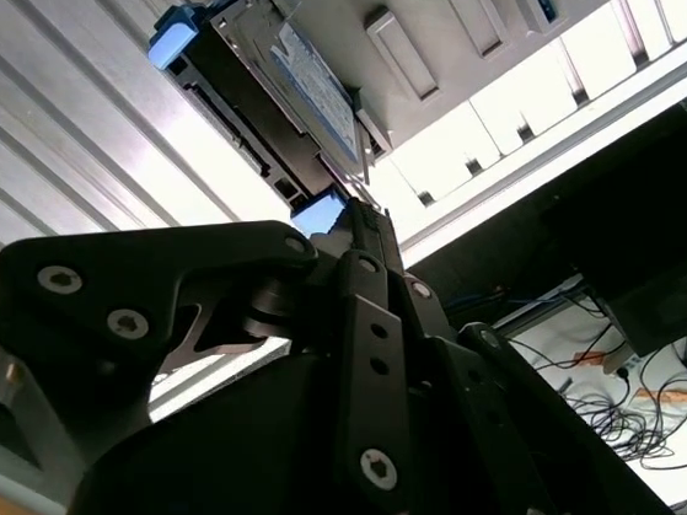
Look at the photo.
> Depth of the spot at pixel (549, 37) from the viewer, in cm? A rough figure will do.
29 centimeters.
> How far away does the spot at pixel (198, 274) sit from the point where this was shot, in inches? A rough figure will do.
4 inches.
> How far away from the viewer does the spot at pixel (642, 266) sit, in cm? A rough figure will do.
101 centimeters.
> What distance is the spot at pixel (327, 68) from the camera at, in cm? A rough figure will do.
28 centimeters.
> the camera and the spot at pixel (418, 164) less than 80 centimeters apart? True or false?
True.
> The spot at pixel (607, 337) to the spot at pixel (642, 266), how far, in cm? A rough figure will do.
47 centimeters.
